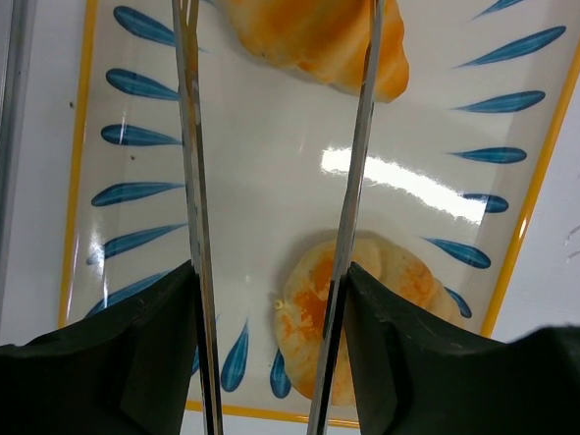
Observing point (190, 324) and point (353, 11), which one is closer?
point (190, 324)

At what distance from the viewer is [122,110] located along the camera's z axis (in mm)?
211

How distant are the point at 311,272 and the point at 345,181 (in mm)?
59

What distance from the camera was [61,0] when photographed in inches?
7.78

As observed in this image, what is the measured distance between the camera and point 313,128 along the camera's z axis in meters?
0.223

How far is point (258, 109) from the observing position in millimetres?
218

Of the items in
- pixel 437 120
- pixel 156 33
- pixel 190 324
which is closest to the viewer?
pixel 190 324

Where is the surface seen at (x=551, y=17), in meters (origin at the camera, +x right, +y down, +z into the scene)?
(0.151, -0.116, 0.222)

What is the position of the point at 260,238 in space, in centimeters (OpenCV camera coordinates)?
(-1.8, 1.3, 23.4)

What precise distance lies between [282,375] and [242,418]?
43 millimetres

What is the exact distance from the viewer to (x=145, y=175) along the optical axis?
220 millimetres

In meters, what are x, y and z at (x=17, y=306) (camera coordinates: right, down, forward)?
(-0.165, 0.054, 0.229)

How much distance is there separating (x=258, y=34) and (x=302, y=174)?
0.078m

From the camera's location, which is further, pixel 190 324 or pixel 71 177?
pixel 71 177

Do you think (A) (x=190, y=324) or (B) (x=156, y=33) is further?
(B) (x=156, y=33)

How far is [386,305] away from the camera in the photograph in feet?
0.316

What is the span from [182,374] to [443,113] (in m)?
0.200

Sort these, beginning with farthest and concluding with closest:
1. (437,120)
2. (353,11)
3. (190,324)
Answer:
1. (437,120)
2. (353,11)
3. (190,324)

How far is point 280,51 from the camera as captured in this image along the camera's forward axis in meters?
0.195

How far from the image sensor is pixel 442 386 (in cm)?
5.2

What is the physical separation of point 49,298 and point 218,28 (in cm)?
18.6

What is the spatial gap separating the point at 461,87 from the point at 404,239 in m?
0.096

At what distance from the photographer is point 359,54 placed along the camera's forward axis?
192 mm
